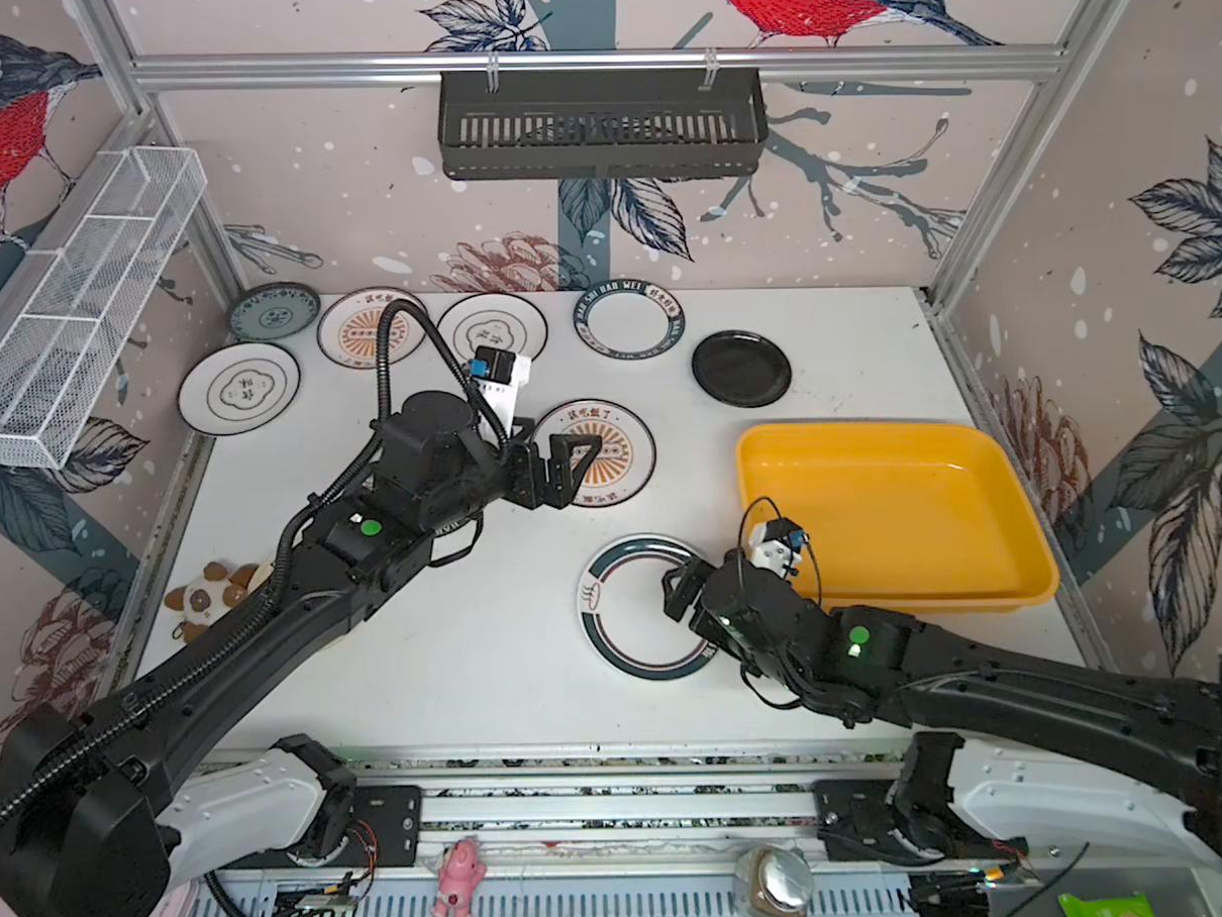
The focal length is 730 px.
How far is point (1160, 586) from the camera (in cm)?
81.2
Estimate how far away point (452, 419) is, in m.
0.588
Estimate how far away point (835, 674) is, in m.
0.579
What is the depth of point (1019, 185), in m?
1.059
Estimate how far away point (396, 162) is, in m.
1.074
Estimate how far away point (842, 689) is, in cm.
57.4
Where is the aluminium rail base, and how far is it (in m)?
(566, 840), 0.734 m
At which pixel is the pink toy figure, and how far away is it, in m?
(462, 868), 0.695 m
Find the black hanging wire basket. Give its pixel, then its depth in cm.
(555, 123), 107.3 cm
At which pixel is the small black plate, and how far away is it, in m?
(741, 369), 1.124 m
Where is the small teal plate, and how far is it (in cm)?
(271, 310), 121.4 cm
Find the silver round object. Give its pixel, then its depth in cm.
(775, 884), 62.4 cm
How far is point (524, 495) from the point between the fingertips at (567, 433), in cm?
10.7
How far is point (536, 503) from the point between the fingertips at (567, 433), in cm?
11.3
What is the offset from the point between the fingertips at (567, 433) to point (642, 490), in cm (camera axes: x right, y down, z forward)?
10.5, 9.7, 21.9
